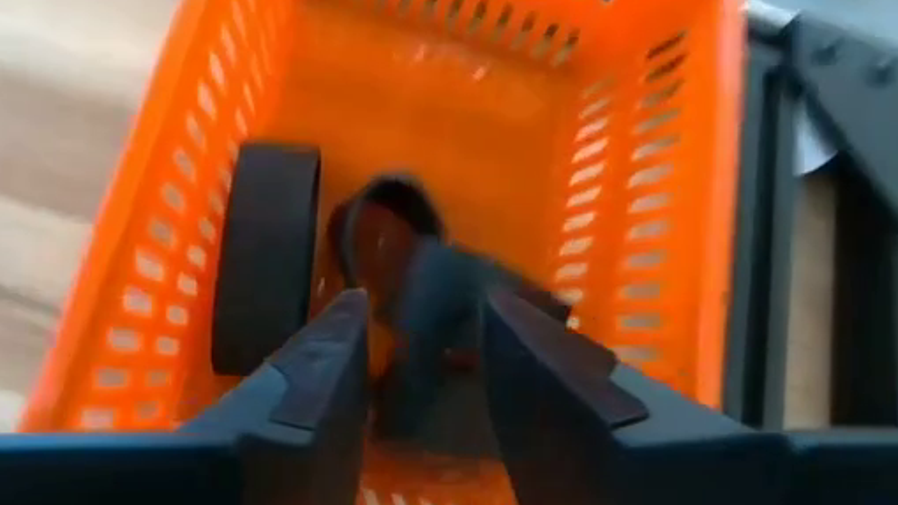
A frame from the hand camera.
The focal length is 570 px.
Query: Work out where to send the fingers, relative to themselves, to reach the orange basket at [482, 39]. (in mm) No need to be exact.
Result: right by 20 / up by 44 / forward by 82
